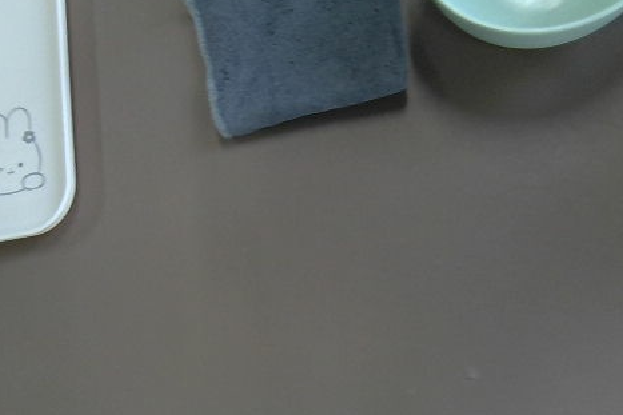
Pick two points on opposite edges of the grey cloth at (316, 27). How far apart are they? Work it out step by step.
True size ~ 12.8 cm
Edges: (205, 58), (399, 5)
Apparent size = sqrt((399 - 205)**2 + (58 - 5)**2) = 201 px
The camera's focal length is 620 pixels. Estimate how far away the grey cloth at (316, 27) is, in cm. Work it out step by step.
Distance = focal length * true size / apparent size = 620 * 12.8 / 201 = 39.5 cm
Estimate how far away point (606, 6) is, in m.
0.325
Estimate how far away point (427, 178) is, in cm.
36.5
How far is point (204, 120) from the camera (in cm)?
40.7
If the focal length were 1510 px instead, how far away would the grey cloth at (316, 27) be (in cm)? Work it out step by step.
Distance = focal length * true size / apparent size = 1510 * 12.8 / 201 = 96.2 cm
